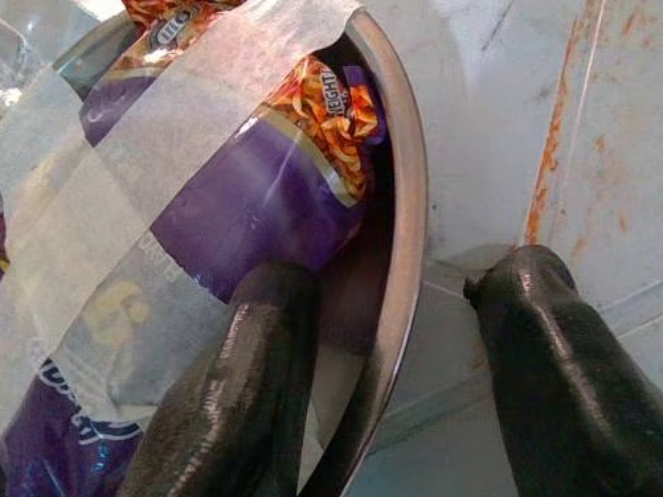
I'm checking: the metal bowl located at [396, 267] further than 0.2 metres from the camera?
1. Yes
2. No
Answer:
2
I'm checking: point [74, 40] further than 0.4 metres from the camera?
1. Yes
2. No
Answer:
2
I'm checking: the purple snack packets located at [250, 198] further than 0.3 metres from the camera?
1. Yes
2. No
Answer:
2
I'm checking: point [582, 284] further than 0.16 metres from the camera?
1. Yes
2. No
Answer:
2
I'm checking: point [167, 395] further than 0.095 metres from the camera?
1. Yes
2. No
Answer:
2
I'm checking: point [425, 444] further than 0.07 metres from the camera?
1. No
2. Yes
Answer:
2
